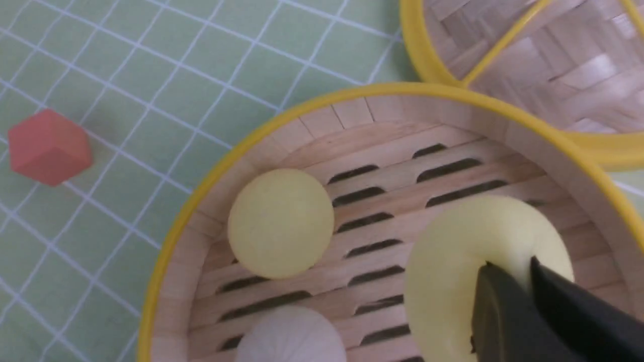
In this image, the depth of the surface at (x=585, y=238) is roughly 210 mm.
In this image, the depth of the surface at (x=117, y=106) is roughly 358 mm.
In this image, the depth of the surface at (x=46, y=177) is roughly 331 mm.
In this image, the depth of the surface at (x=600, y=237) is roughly 206 mm.
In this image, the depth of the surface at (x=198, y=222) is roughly 241 mm.
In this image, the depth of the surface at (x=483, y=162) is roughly 242 mm.
